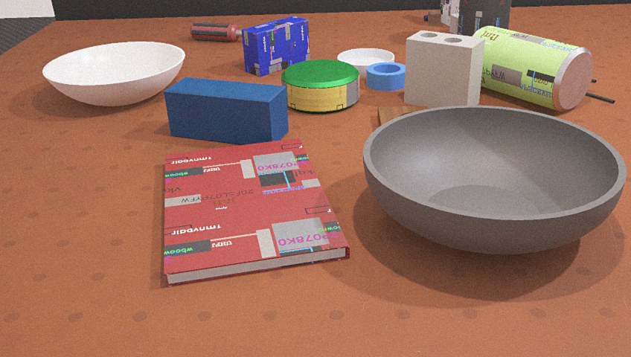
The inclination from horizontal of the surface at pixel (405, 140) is 71°.
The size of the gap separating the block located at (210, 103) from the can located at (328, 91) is 0.05 m.
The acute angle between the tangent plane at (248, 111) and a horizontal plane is 90°.
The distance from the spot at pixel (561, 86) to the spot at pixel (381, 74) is 0.19 m.
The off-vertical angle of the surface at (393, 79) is 0°.
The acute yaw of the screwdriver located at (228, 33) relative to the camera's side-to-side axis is 18°.
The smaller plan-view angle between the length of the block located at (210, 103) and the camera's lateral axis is 20°.
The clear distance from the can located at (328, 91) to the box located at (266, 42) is 0.07 m.
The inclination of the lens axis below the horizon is 29°.
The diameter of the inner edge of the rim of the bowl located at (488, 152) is 0.17 m.
